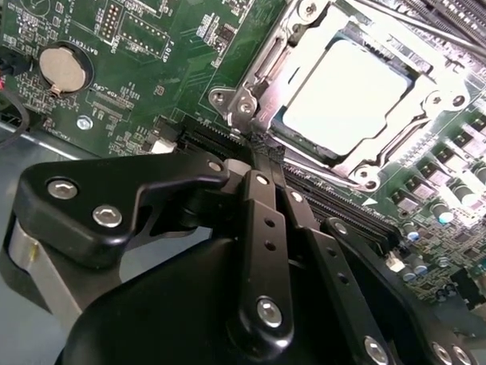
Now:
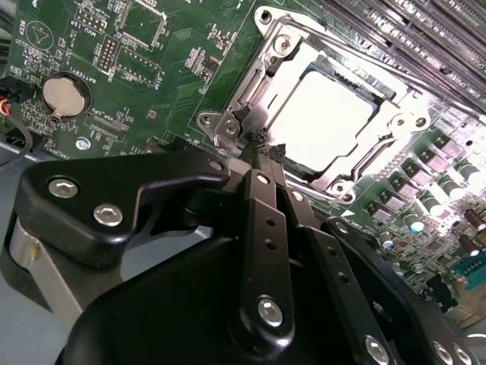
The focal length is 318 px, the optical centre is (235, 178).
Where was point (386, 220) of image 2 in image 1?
[412, 210]
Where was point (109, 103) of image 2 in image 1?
[113, 77]
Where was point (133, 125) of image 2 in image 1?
[139, 103]
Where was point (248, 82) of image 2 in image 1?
[267, 53]
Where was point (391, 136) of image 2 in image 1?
[424, 116]
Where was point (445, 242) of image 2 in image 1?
[474, 234]
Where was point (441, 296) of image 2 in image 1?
[467, 292]
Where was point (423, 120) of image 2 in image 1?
[461, 98]
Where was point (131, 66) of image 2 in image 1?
[136, 35]
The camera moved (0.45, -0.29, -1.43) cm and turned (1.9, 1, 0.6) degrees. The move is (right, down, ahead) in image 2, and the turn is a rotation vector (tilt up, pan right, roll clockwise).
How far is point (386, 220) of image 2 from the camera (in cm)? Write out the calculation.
Match in image 1: (412, 210)
Lens distortion: small
With the camera's turn undone = (412, 210) rotated by (-1.9, -1, -0.6) degrees = (406, 219)
Parallax in x = 406 - 386 = 20 px
Pixels from centre = 406 - 235 = 171 px
Depth = (focal length * move right - pixels from centre * move ahead) / parallax = (318 * 0.45 - 171 * (-1.43)) / 20 = (143.1 - (-244.53)) / 20 = 387.63 / 20 = 19.4 cm
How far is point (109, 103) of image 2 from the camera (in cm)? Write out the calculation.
Match in image 1: (113, 77)
Lens distortion: small
With the camera's turn undone = (113, 77) rotated by (-1.9, -1, -0.6) degrees = (107, 89)
Parallax in y = 89 - 103 = -14 px
Pixels from centre = 89 - 178 = -89 px
Depth = (focal length * move down - pixels from centre * move ahead) / parallax = (318 * (-0.29) - (-89) * (-1.43)) / (-14) = (-92.22 - 127.27) / (-14) = -219.49 / (-14) = 15.7 cm
